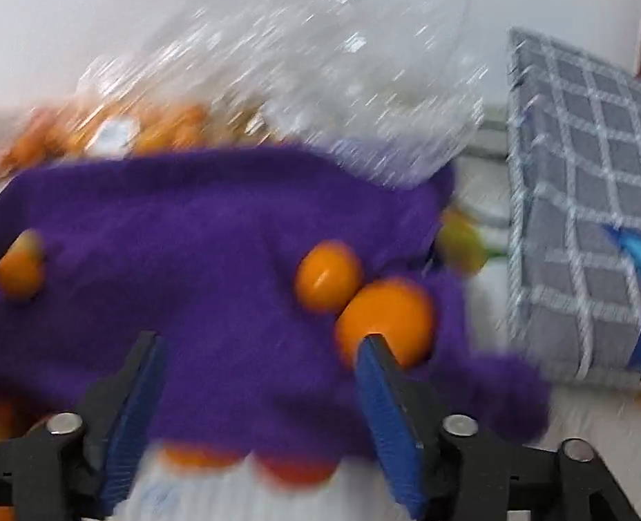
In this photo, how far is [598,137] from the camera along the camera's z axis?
10.77 inches

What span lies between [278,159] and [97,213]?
15.0 cm

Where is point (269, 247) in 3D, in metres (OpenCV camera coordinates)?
(-0.032, -0.008, 0.264)

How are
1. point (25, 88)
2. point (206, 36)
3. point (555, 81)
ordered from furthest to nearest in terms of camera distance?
point (25, 88) > point (206, 36) > point (555, 81)

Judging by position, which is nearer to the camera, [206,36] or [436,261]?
[436,261]

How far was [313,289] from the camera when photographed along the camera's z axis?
213 millimetres

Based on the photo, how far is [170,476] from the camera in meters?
0.16

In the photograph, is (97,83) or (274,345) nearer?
(274,345)

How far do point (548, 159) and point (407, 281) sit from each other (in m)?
0.14

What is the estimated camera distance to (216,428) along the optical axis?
6.28 inches

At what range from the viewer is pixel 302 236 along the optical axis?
272mm

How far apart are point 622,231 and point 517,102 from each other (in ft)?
0.46

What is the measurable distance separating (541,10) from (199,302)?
0.47 metres

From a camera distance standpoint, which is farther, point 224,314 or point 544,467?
point 224,314

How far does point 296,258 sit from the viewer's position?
10.04 inches

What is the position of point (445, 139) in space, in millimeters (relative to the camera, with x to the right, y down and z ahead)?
(85, -78, 266)

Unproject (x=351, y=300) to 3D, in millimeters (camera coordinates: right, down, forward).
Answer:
(14, 18, 193)

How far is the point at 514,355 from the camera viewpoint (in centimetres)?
16.0

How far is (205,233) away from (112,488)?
0.23m

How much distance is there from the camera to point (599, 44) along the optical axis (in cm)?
39.5

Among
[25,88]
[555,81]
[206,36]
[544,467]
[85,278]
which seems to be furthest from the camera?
[25,88]

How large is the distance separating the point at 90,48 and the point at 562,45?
1.678ft

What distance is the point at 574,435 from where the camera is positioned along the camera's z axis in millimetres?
161
